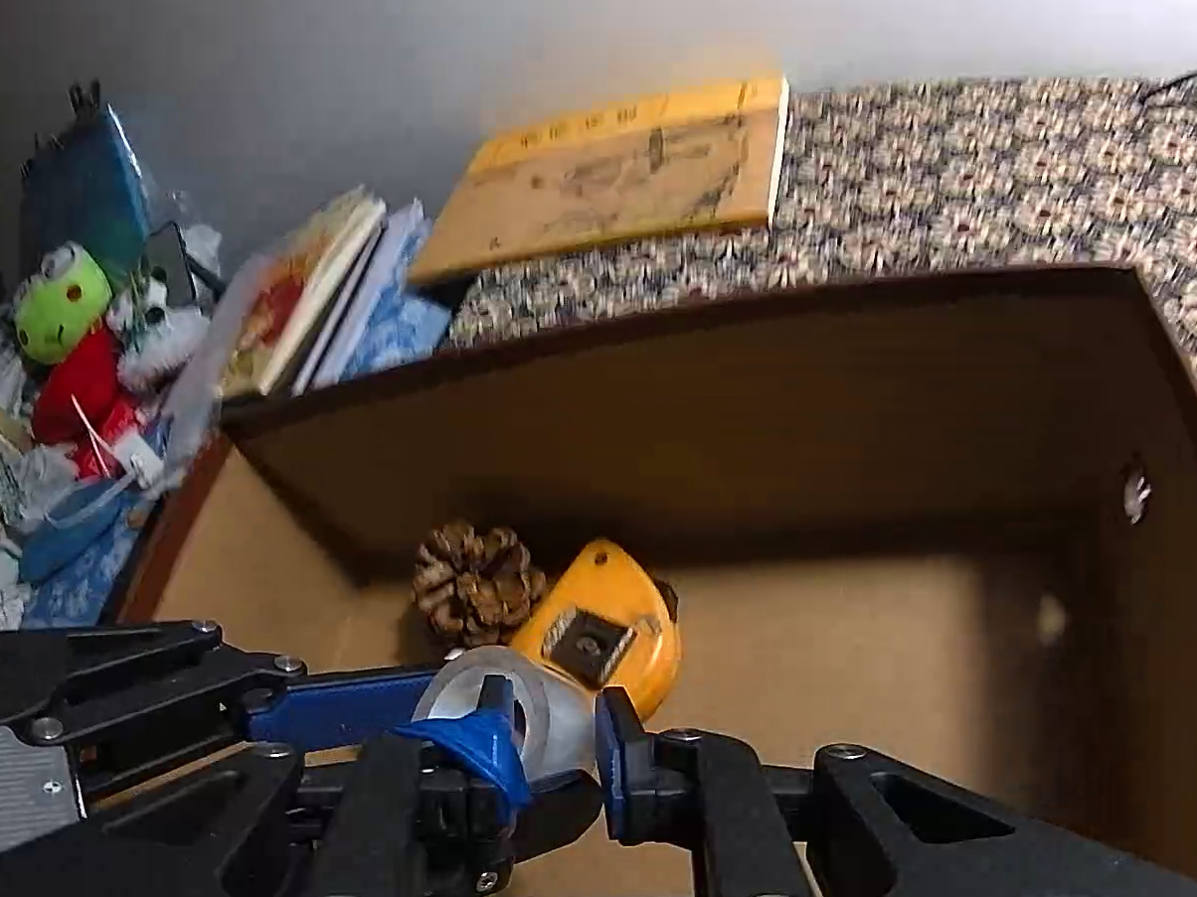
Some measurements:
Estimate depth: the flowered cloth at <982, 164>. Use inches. It's roughly 13.0 in from the lens.
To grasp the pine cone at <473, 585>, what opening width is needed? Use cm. 4.4 cm, roughly.
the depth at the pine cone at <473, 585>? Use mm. I'd estimate 264 mm.
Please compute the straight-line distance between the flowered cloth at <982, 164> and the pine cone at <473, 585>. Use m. 0.352 m
